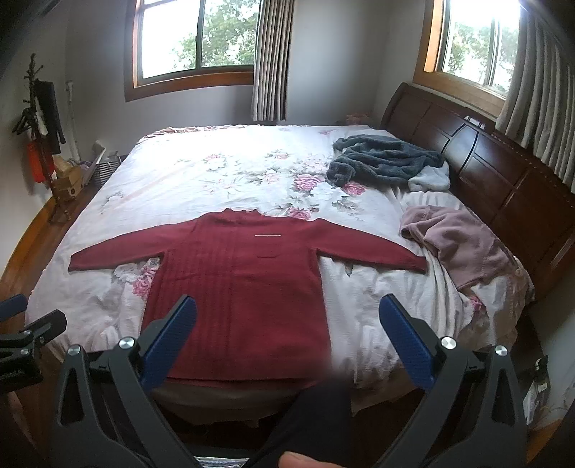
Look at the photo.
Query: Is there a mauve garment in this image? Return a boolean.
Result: true
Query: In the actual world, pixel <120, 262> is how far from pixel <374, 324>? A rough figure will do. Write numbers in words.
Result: seventy-seven centimetres
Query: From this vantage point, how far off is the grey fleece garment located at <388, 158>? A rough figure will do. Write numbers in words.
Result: one hundred one centimetres
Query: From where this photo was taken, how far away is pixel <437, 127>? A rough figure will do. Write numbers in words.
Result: one hundred five centimetres
